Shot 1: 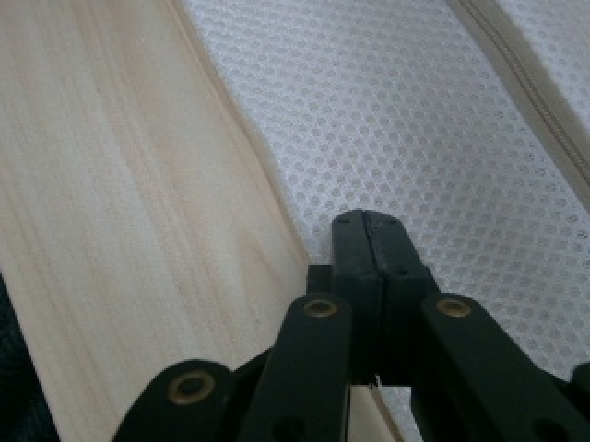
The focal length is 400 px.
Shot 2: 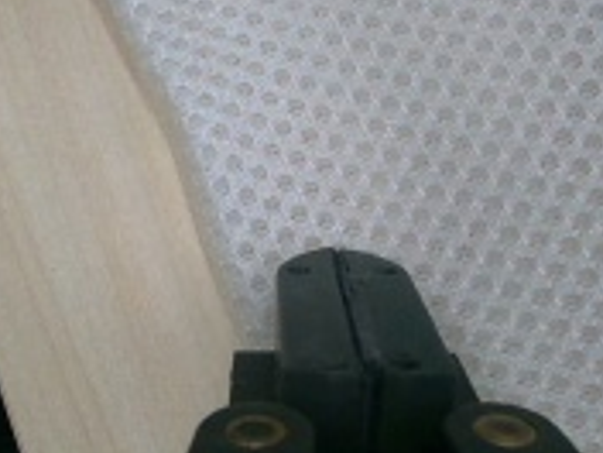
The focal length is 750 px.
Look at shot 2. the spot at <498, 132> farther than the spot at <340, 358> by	4.1 cm
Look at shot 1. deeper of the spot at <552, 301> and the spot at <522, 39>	the spot at <522, 39>
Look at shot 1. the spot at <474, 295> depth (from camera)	9.3 cm
